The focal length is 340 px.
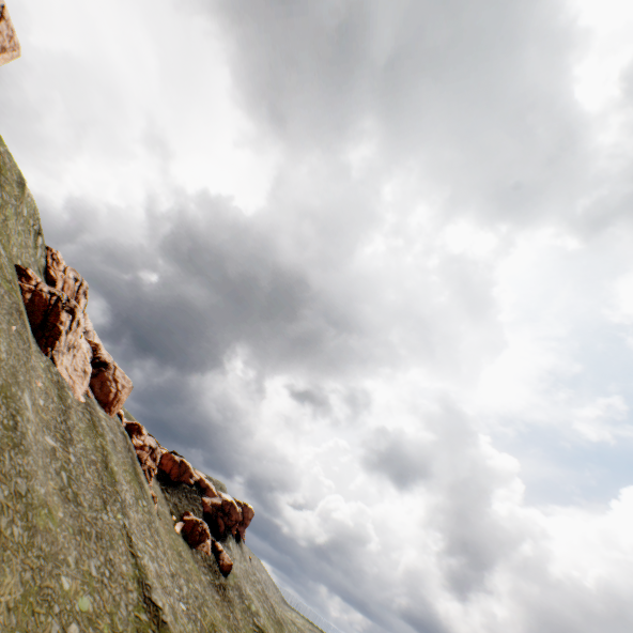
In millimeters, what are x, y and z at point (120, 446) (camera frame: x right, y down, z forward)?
(-28016, 18458, 48837)

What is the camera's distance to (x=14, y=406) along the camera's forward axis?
90.3 ft

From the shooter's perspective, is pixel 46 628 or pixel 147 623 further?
pixel 147 623

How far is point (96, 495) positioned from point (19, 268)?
94.0ft

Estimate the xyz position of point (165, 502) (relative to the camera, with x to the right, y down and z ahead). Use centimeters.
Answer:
(-2736, 3338, 6198)

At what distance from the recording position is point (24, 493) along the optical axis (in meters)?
24.7

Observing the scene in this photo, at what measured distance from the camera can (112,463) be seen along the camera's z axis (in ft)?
142

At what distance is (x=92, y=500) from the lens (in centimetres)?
3455

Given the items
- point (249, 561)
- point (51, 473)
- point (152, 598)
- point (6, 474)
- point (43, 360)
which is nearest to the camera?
point (6, 474)

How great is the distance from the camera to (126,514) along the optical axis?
129ft

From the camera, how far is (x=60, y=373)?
42.6m

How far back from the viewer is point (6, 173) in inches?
1815

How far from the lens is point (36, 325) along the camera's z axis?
134 ft

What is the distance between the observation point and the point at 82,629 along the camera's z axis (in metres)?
24.5

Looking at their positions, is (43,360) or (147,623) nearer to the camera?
(147,623)

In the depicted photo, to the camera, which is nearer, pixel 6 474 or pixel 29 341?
pixel 6 474

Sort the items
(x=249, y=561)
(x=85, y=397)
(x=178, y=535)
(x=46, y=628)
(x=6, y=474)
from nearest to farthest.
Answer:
1. (x=46, y=628)
2. (x=6, y=474)
3. (x=85, y=397)
4. (x=178, y=535)
5. (x=249, y=561)

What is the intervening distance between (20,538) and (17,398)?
36.7 ft

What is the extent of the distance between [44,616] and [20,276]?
36.4 m

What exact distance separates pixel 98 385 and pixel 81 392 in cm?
620

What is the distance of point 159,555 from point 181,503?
79.0 feet

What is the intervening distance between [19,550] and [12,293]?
2620 centimetres

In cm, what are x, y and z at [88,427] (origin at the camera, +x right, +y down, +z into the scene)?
(-2817, 1359, 4218)
